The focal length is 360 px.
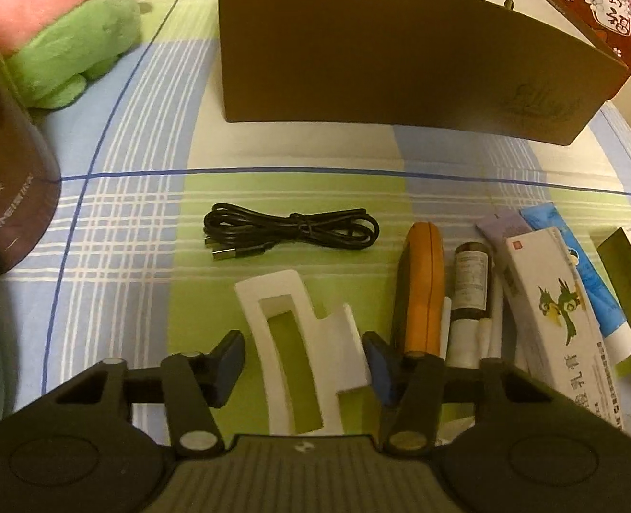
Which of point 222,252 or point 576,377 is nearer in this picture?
point 576,377

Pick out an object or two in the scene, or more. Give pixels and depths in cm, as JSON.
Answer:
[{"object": "white foam insert", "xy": [309, 345], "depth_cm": 15.7}]

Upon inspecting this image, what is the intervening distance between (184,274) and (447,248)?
15.9cm

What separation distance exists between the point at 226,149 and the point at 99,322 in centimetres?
13.7

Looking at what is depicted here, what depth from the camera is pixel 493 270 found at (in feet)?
0.622

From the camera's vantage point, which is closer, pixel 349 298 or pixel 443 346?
pixel 443 346

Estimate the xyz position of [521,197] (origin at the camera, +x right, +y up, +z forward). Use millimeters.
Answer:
(165, 46, 249)

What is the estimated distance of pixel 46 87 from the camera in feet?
0.632

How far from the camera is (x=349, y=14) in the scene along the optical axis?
0.168 m

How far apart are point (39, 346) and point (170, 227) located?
0.107 meters

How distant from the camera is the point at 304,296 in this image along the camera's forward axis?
0.552 ft

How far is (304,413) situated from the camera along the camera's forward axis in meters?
0.160

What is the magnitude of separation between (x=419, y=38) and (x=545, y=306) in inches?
6.76

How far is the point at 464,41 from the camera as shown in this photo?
18.8cm

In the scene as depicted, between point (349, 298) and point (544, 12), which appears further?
point (544, 12)

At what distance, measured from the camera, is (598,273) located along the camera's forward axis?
22.7 cm

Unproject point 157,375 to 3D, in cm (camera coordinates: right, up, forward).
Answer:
(-4.3, -3.3, 8.8)

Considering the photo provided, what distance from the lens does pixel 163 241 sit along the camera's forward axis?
19.2 centimetres
